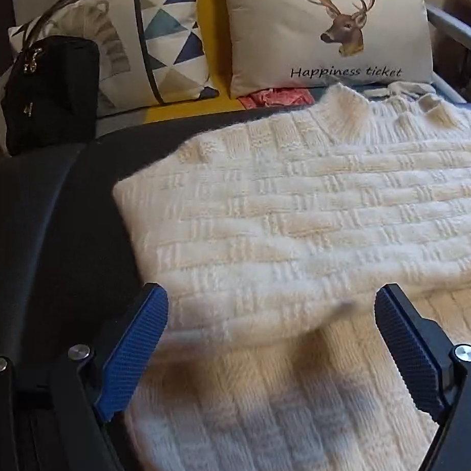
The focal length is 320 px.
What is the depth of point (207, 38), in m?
0.66
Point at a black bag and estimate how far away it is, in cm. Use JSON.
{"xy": [50, 97], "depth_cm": 48.6}
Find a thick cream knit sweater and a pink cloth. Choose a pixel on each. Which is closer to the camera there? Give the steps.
Thick cream knit sweater: at (272, 408), depth: about 12.2 cm
Pink cloth: at (272, 97), depth: about 63.8 cm
Depths: 12.2 < 63.8
Answer: thick cream knit sweater
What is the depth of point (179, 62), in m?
0.59
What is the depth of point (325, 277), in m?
0.14
